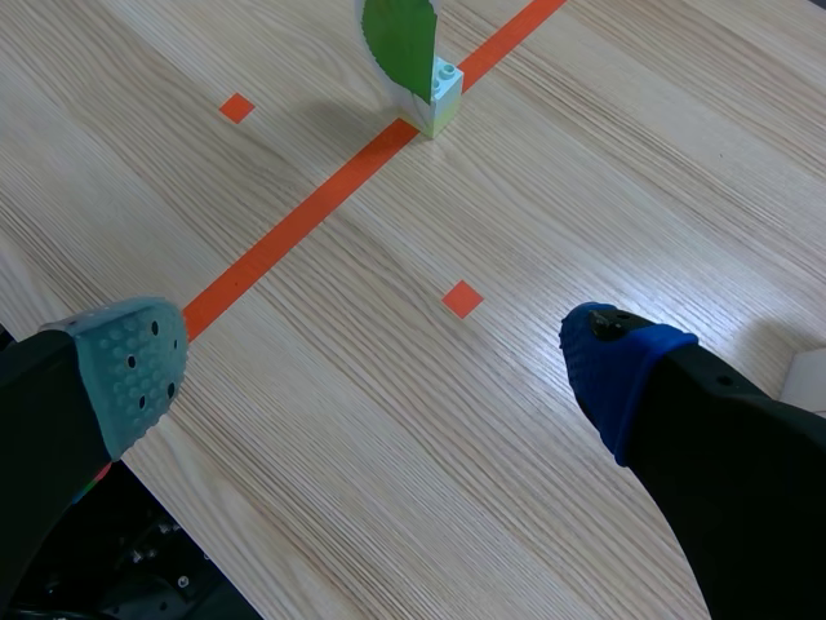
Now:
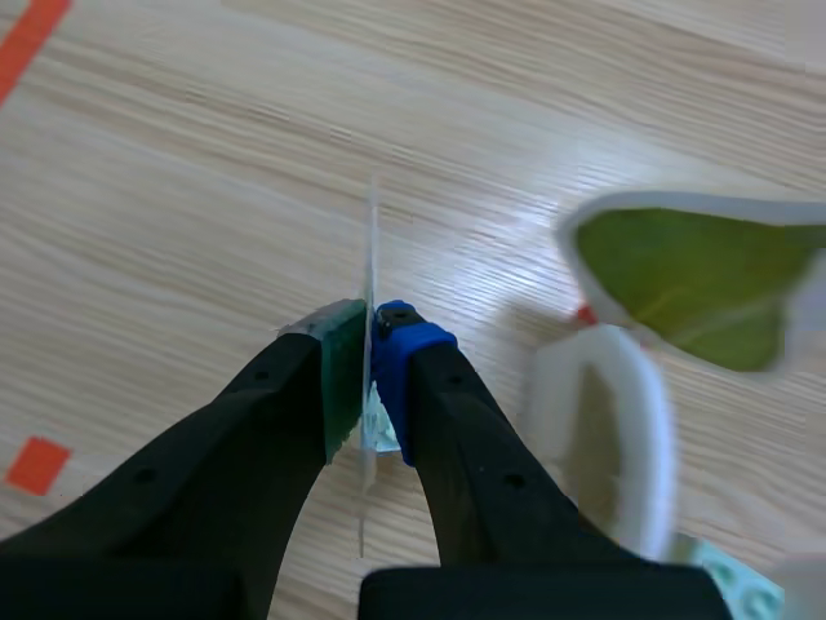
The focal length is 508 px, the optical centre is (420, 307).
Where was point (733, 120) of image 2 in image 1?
out of view
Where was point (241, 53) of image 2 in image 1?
[637, 93]
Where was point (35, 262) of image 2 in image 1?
[482, 179]
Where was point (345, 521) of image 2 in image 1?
hidden
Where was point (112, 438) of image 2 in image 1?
[509, 300]
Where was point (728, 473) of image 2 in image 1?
out of view
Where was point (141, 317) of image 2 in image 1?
[541, 235]
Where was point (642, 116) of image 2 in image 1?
out of view
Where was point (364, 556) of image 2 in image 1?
hidden
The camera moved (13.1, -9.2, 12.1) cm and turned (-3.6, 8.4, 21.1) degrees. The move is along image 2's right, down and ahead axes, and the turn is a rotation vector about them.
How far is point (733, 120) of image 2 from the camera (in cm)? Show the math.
Match in image 1: out of view, so can't triangulate
Estimated depth: about 26.8 cm
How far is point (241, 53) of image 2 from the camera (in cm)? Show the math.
Match in image 1: (637, 93)
Lens distortion: small
Corrected for the turn = (637, 93) rotated by (3.6, -8.4, -21.1) degrees = (466, 13)
Shift in x = 466 - 241 = 225 px
Pixels from centre = 466 - 420 = 46 px
Depth = (focal length * move right - pixels from centre * move ahead) / shift = (508 * 13.1 - 46 * 12.1) / 225 = (6654.8 - 556.6) / 225 = 6098.2 / 225 = 27.1 cm
